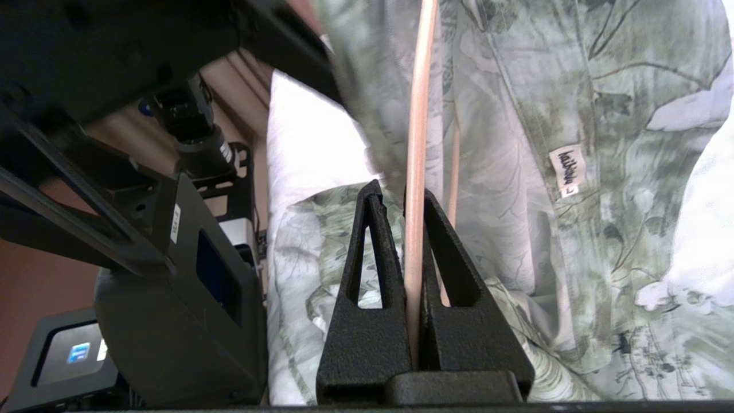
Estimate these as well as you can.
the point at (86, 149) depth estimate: 304 mm
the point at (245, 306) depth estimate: 491 mm
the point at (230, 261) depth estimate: 478 mm
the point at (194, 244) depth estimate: 364 mm
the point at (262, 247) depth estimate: 639 mm
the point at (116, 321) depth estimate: 309 mm
